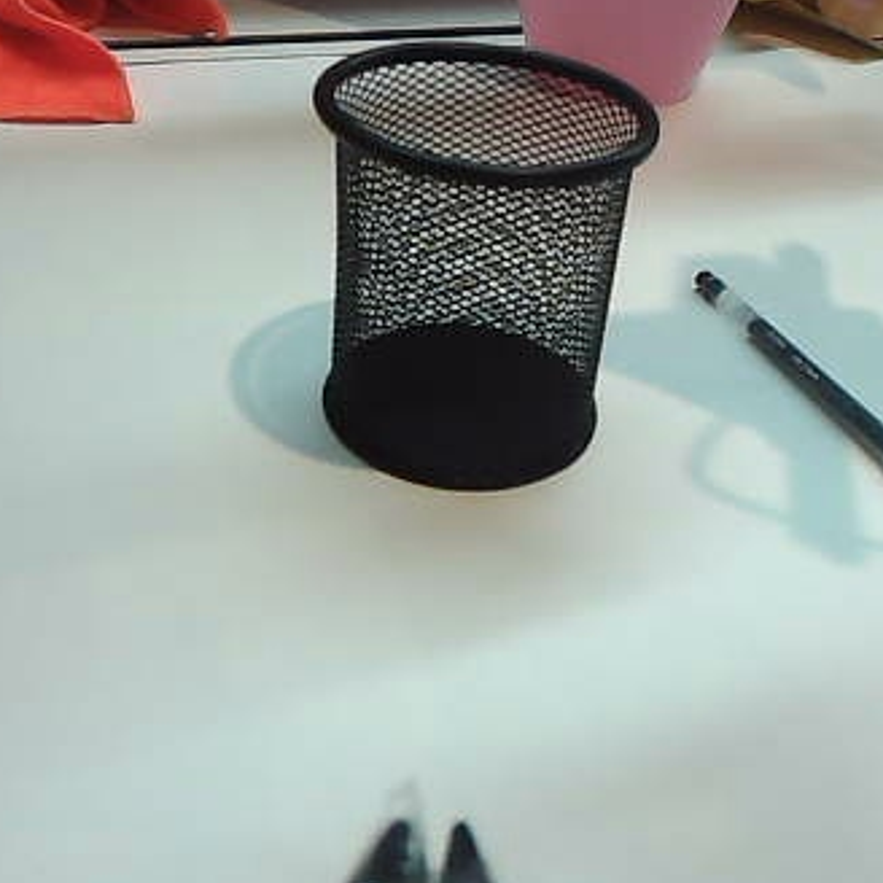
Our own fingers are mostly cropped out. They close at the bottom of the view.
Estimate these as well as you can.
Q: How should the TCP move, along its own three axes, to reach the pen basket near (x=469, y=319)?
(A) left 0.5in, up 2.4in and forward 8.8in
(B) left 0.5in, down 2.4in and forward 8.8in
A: B
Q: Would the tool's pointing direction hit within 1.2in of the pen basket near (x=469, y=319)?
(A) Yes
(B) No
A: B
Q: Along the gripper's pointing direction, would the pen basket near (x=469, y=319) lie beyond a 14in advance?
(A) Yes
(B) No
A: B
